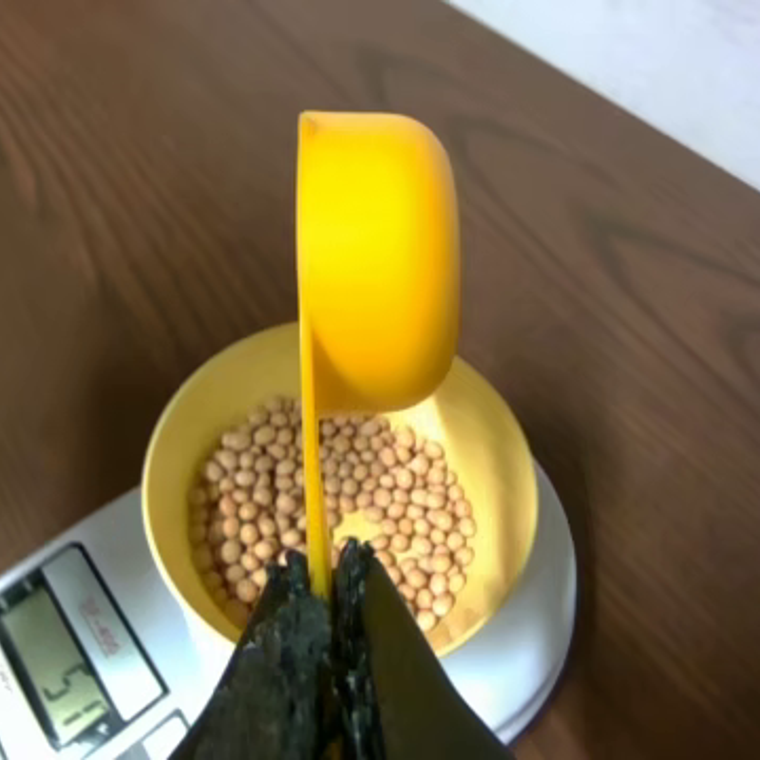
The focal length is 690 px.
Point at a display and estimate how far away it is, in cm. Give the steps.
Location: (64, 682)
Endpoints: (28, 677), (80, 653)
Apparent span = √((80 − 28)² + (677 − 653)²) = 57 px
True span ≈ 2.0 cm
Depth = focal length × true span / apparent span = 690 × 2.0 / 57 = 24.2 cm
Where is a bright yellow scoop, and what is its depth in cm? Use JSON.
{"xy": [378, 224], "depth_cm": 11.8}
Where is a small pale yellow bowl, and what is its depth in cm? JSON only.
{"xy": [463, 419], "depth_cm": 22.8}
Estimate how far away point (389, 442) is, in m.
0.25
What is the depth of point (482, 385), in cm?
22.2
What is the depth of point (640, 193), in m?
0.40
